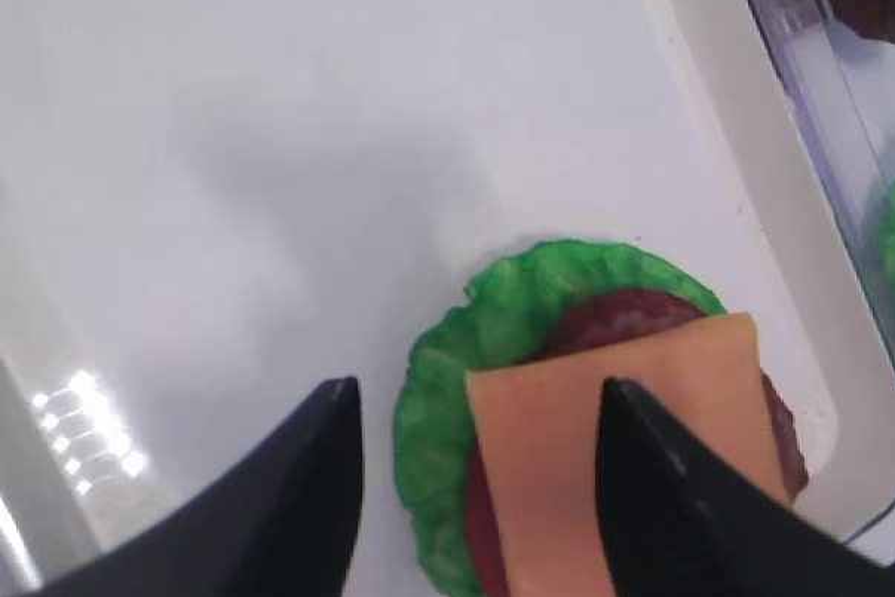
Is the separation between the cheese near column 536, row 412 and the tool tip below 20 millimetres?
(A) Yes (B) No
(B) No
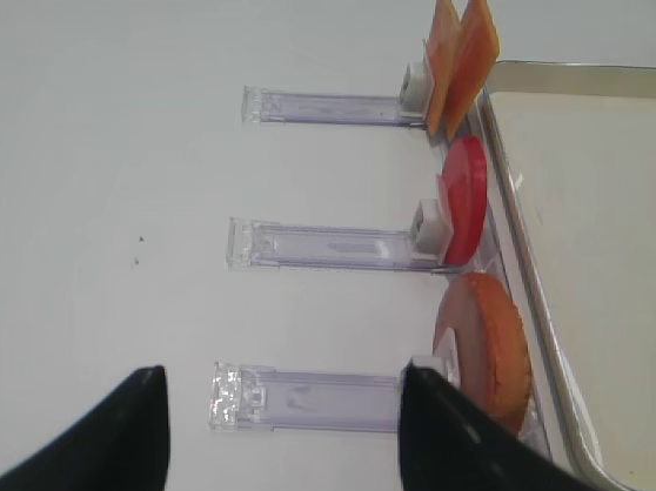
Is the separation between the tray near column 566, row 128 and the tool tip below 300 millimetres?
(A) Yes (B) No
(B) No
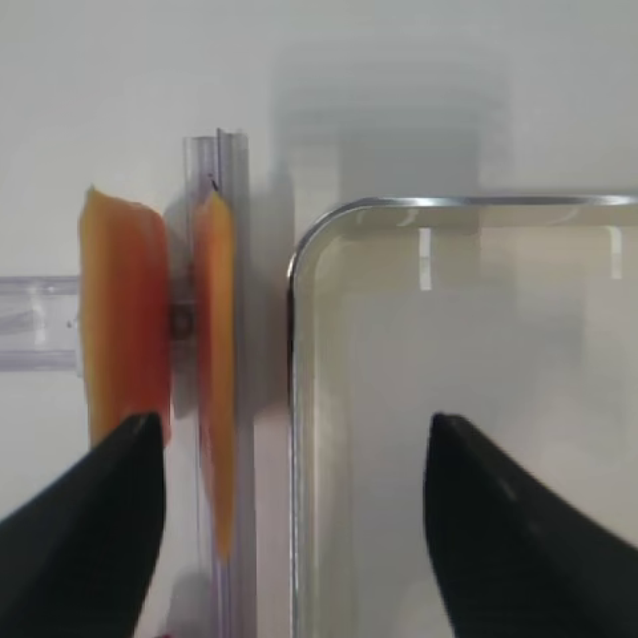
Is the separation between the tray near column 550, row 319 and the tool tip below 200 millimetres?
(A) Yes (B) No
(A) Yes
